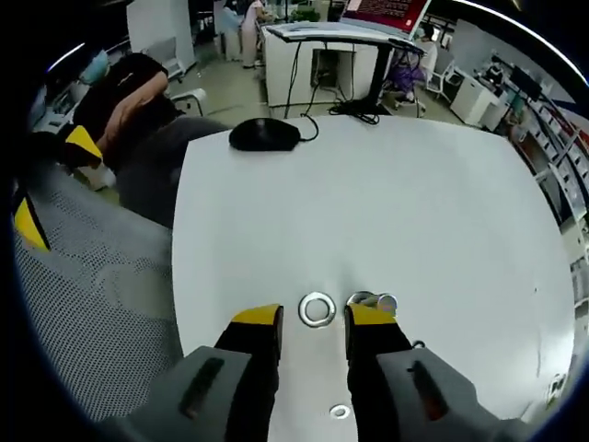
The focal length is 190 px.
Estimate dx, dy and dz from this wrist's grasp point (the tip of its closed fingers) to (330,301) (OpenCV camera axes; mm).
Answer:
(12, 23, 49)

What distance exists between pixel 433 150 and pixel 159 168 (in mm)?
761

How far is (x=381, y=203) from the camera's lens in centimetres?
23.6

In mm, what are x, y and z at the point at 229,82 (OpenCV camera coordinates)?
(-1183, -2135, 2250)

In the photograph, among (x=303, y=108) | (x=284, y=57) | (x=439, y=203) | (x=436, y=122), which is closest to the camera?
(x=439, y=203)

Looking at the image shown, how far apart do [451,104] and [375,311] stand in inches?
148.87

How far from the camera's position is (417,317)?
0.167 m

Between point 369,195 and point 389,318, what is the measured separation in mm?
180

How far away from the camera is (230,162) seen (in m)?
0.262

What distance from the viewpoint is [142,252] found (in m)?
0.173

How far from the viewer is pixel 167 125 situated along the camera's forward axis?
1.824ft

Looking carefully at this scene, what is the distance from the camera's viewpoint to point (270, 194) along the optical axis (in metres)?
0.235

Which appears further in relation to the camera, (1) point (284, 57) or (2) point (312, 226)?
(1) point (284, 57)

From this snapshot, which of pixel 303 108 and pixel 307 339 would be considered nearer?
pixel 307 339

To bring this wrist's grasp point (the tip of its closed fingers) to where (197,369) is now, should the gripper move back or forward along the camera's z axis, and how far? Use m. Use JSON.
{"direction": "back", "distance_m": 0.086}

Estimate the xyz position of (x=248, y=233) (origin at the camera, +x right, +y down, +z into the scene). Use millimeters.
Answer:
(-64, 13, 209)

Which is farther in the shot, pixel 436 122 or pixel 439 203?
pixel 436 122

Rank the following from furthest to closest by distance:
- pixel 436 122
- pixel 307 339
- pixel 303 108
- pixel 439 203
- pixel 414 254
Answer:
pixel 303 108, pixel 436 122, pixel 439 203, pixel 414 254, pixel 307 339

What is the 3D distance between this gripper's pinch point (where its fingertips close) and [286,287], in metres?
0.064

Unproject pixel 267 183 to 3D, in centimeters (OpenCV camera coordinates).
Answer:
(-5.0, -4.8, 24.4)

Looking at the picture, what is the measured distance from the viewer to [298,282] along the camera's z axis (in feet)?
0.610

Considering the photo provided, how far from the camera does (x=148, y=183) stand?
45.6 centimetres

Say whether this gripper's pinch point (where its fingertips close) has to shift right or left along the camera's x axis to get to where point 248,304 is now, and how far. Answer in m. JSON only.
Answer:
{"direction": "left", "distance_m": 0.068}

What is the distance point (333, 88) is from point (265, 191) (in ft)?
7.421

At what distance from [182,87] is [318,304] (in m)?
4.059

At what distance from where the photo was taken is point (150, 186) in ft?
1.498

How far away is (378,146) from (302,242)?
0.690 feet
